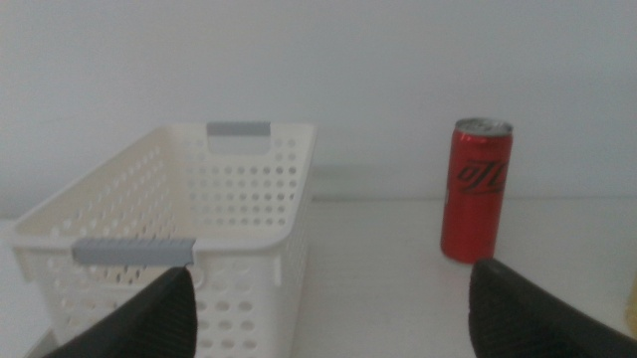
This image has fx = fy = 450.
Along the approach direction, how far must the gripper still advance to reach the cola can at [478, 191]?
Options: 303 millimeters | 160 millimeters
303 millimeters
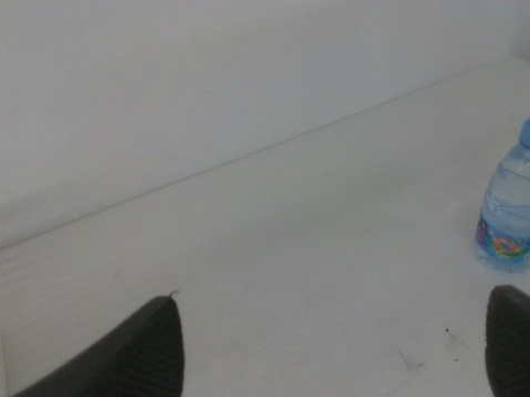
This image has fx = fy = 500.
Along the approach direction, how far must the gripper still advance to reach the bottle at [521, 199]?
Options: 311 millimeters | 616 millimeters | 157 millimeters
311 millimeters
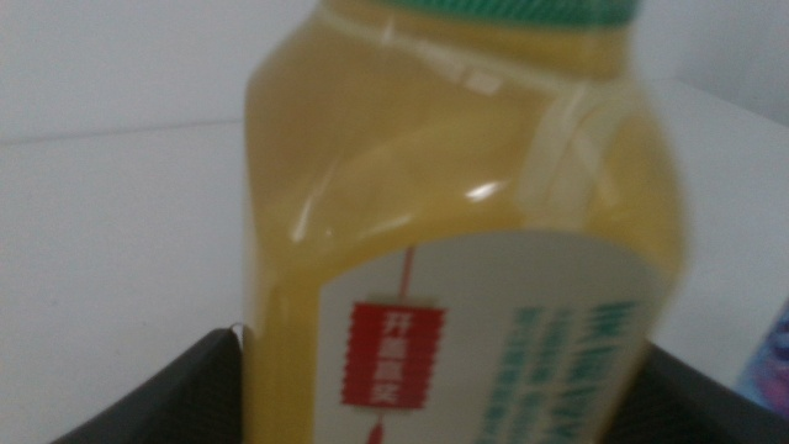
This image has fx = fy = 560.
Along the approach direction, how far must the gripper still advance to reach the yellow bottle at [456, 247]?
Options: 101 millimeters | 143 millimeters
143 millimeters
